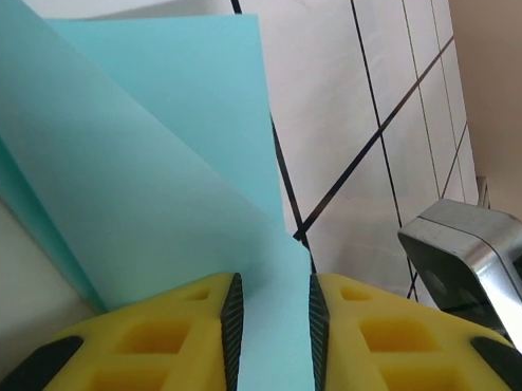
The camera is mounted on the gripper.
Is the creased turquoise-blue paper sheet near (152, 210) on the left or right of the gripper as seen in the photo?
left
